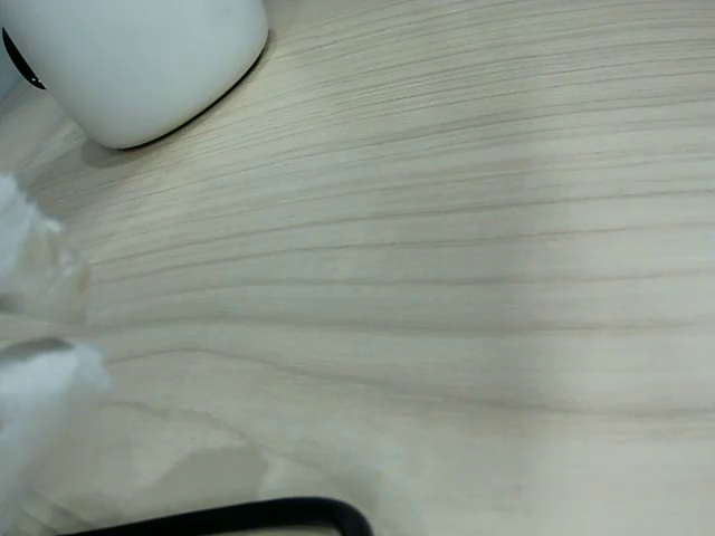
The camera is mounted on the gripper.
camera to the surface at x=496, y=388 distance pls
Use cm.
10.7 centimeters.
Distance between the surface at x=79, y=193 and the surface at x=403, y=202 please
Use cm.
17.6 centimeters.
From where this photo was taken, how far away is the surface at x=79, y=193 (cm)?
25.6 centimeters.
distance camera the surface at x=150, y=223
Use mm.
200 millimeters.
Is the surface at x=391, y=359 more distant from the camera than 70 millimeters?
Yes.
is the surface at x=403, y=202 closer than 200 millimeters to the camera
Yes.
